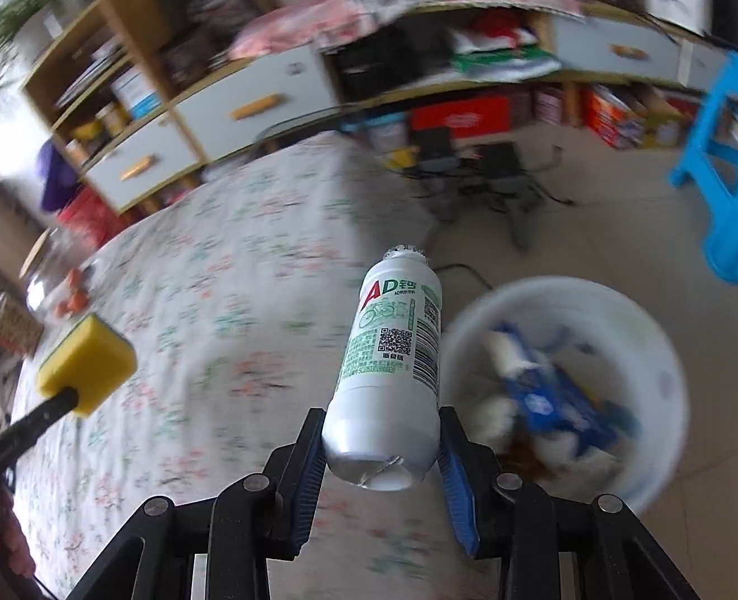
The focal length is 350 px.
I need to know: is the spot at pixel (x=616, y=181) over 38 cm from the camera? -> Yes.
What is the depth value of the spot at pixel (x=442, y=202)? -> 68.5 cm.
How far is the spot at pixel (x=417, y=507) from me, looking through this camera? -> 17.0 cm.
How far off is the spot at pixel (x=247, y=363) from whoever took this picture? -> 25.8 cm.
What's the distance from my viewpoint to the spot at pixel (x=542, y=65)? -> 59.7 cm.
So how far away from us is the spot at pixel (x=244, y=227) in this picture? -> 35.9 cm.
